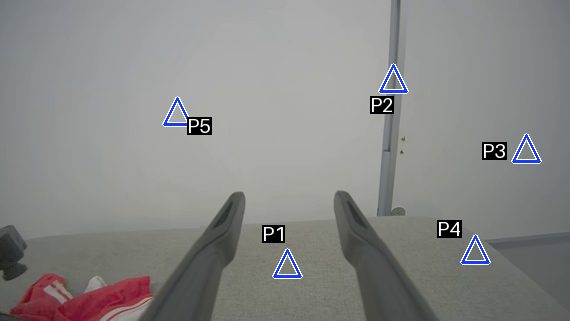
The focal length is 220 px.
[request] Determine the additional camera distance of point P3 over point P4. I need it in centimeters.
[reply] approx. 29cm
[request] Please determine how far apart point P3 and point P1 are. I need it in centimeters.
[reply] approx. 83cm
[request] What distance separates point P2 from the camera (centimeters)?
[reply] approx. 58cm
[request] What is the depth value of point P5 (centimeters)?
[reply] approx. 55cm
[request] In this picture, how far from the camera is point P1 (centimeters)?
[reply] approx. 35cm
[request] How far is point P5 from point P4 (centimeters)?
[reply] approx. 68cm
